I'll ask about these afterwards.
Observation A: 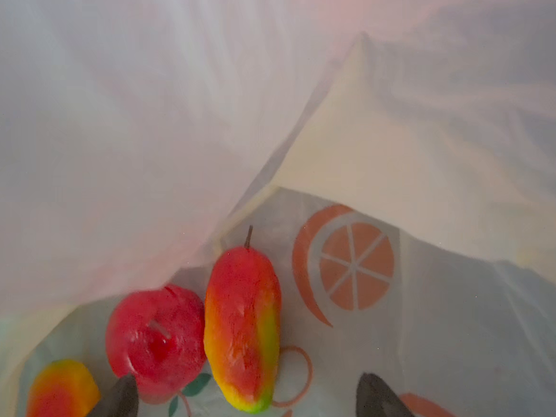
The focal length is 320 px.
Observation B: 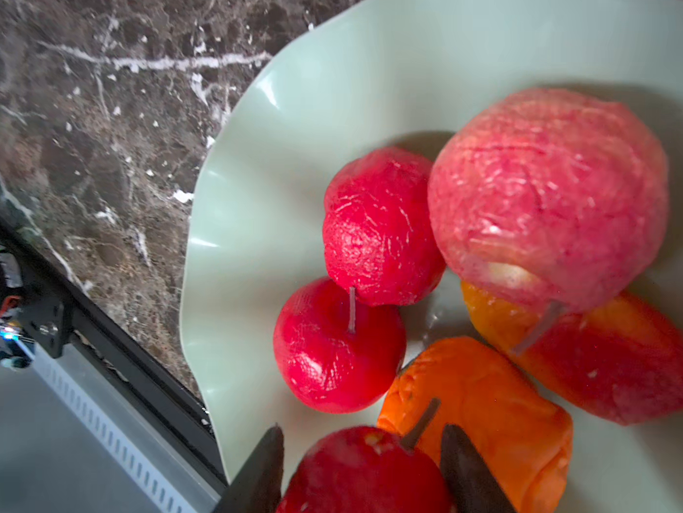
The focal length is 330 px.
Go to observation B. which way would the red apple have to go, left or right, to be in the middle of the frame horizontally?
left
